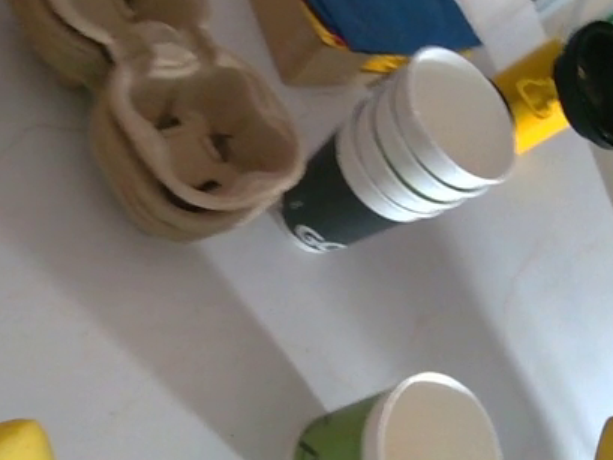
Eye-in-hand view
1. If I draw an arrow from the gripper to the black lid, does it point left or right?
Right.
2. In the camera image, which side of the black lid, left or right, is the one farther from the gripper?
Right.
